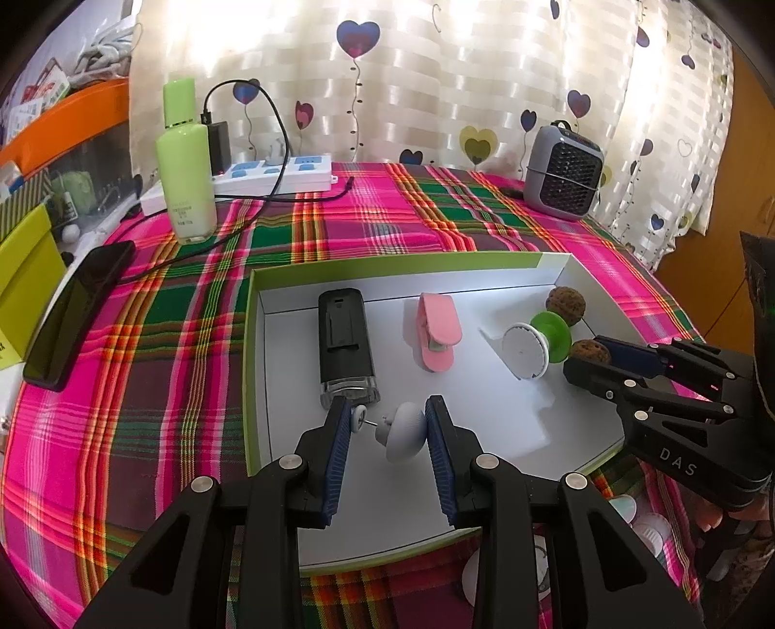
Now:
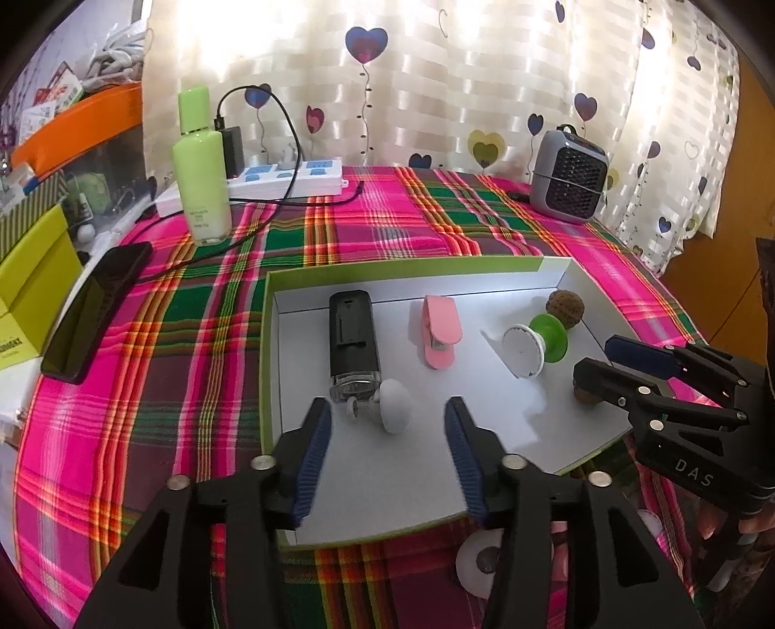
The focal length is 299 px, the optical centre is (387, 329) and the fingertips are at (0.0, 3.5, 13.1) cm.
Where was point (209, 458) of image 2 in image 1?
[192, 471]
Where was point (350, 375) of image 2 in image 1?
[342, 381]
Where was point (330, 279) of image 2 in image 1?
[319, 277]
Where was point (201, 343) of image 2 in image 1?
[183, 347]
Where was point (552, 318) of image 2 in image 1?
[555, 316]
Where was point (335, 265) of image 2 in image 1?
[324, 262]
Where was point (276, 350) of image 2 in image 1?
[261, 353]
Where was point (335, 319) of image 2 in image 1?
[325, 320]
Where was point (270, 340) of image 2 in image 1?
[255, 343]
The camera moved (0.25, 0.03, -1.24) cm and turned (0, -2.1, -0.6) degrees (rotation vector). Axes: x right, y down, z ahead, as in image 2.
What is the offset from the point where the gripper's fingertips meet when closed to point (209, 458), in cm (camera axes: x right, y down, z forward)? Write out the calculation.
Same point in image 1: (192, 471)
Lens distortion: too large to triangulate
Estimated depth ≈ 12.2 cm
Right of the camera ≈ -9.1 cm
Down from the camera ≈ 6.6 cm
From the fingertips = (right, down, depth) - fingertips = (-9.1, 6.6, 12.2) - (0.0, 3.5, 13.1) = (-9.1, 3.1, -0.9) cm
Between the fingers? no
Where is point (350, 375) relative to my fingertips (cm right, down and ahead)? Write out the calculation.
Same point in image 1: (342, 381)
Lens distortion: small
With the camera's turn undone = (342, 381) rotated by (0, 2.1, 0.6) degrees = (353, 380)
Parallax in y = 380 - 375 = 5 px, too small to triangulate
Estimated depth ≈ 14.2 cm
Right of the camera = (x - centre x) × depth / focal length = (350 - 387) × 14.2 / 299 = -1.8 cm
Down from the camera = (y - centre y) × depth / focal length = (375 - 329) × 14.2 / 299 = 2.2 cm
From the fingertips = (right, down, depth) - fingertips = (-1.8, 2.2, 14.2) - (0.0, 3.5, 13.1) = (-1.8, -1.3, 1.1) cm
Between the fingers? maybe
